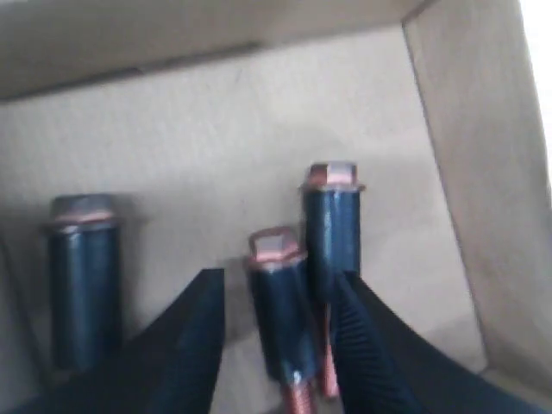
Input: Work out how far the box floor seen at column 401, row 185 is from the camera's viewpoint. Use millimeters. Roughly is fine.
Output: 170 mm.
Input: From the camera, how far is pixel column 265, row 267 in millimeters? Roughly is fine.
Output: 125 mm.
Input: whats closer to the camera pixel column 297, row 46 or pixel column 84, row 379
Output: Pixel column 84, row 379.
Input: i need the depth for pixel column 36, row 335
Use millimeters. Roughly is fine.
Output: 125 mm.
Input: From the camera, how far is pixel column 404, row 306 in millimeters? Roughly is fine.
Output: 165 mm.
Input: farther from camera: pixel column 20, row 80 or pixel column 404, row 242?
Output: Pixel column 404, row 242.
